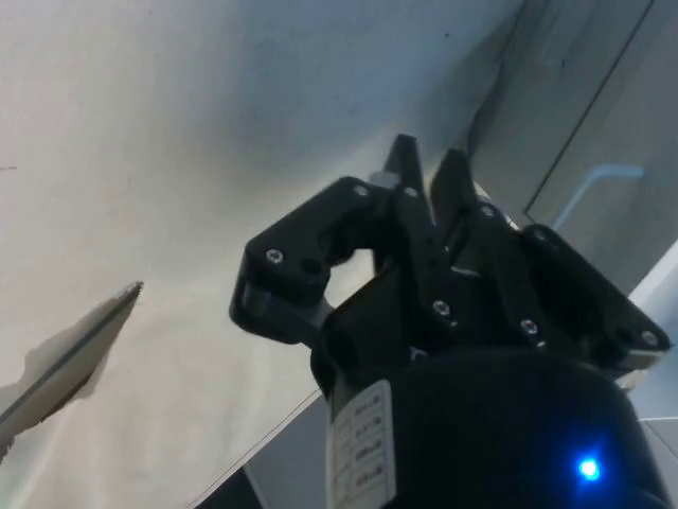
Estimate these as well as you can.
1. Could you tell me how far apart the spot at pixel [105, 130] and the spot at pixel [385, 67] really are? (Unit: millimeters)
~203 mm.
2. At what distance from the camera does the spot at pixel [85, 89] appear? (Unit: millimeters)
~371 mm.
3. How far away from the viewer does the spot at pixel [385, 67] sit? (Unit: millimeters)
~475 mm.
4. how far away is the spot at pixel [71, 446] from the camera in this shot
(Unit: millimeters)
~644 mm.
